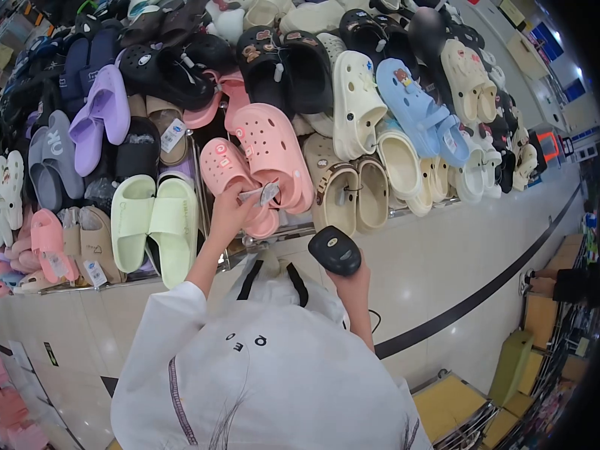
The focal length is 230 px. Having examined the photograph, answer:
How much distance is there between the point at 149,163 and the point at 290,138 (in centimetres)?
33.3

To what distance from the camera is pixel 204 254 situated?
1.139 ft

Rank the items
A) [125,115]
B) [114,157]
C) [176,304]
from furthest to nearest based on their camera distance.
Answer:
[114,157] → [125,115] → [176,304]

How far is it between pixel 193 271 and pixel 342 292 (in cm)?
25.6

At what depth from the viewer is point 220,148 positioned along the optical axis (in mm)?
470

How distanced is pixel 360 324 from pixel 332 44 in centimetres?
62.2

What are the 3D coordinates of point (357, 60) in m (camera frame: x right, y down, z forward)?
(0.137, -0.342, 0.386)

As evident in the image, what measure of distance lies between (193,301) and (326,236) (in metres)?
0.249

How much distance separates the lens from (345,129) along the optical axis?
0.433 metres

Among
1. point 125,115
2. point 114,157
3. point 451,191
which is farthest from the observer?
point 451,191

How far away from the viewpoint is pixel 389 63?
1.279 feet

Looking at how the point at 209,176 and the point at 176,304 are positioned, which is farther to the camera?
the point at 209,176

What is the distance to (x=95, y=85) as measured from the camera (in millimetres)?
292

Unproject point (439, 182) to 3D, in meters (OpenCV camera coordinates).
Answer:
(0.416, -0.122, 0.582)

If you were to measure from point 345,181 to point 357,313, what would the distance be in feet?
0.994

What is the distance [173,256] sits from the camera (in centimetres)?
46.3

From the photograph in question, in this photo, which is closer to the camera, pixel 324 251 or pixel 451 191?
pixel 324 251

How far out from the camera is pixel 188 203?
1.500ft

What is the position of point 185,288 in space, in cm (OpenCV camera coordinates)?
(-17.7, 10.1, 31.9)

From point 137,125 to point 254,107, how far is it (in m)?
0.285

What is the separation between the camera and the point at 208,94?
455 millimetres

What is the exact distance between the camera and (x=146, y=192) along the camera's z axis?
452 millimetres

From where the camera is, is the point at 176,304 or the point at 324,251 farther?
the point at 324,251
